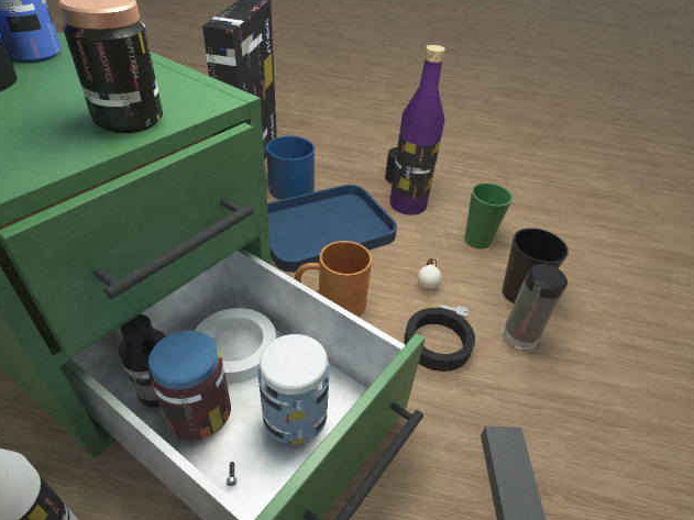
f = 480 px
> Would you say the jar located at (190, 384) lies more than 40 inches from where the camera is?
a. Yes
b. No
b
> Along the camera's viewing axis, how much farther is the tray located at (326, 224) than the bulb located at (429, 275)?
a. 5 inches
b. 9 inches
a
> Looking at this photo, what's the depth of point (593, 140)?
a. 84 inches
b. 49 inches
b
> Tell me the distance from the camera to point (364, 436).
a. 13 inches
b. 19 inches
b
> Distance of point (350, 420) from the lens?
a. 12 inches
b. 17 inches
b
